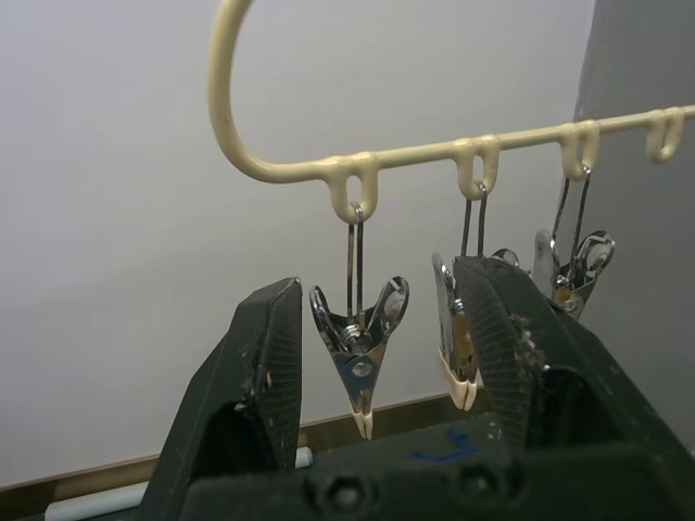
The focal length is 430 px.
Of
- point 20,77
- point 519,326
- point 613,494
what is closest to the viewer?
point 613,494

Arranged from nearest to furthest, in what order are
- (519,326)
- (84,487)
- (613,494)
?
1. (613,494)
2. (519,326)
3. (84,487)

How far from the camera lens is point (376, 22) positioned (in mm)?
603

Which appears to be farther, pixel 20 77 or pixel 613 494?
pixel 20 77

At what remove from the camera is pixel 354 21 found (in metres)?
0.60

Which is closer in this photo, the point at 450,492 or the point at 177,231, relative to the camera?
the point at 450,492

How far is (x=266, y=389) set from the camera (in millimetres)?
70

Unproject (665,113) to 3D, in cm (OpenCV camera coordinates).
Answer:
(14.5, -6.8, 19.8)

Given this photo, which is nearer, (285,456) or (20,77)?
(285,456)

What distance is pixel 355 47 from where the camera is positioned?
611 mm

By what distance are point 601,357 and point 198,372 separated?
6.5 centimetres

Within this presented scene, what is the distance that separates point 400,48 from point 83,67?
420mm

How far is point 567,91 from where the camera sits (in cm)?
69.9

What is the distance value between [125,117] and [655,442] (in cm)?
65.6

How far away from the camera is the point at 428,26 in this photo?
2.035 feet

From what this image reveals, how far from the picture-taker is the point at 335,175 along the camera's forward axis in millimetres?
156

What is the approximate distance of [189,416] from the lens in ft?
0.22

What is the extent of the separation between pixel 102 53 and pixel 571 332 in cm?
64.5

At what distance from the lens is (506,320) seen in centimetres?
7.4

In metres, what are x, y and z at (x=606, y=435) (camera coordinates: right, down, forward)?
(0.037, 0.025, 0.063)

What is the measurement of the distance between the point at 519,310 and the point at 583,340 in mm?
11

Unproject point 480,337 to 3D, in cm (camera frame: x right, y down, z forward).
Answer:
(2.7, 1.5, 8.8)

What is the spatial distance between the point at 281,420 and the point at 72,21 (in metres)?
0.63
